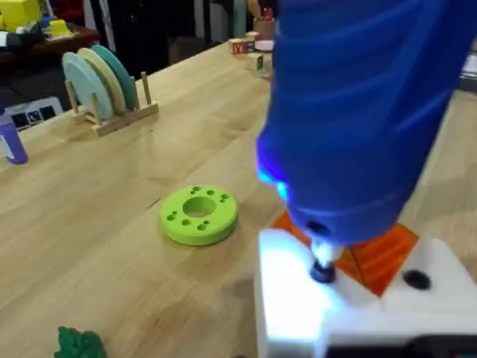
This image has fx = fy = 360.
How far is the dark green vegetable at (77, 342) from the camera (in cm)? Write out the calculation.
Actual span ≈ 3.4 cm
Endpoints: (57, 342), (102, 342)
Apparent span = 102 - 57 = 45 px
Depth = focal length · actual span / apparent span = 360 · 3.4 / 45 = 27.2 cm
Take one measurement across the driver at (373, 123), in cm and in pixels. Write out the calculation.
Actual span ≈ 5.6 cm
Endpoints: (273, 76), (430, 151)
Apparent span = √((430 - 273)² + (151 - 76)²) = 174 px
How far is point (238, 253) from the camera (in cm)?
38.5
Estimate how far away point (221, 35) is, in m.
2.539
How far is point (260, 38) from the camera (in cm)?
98.3
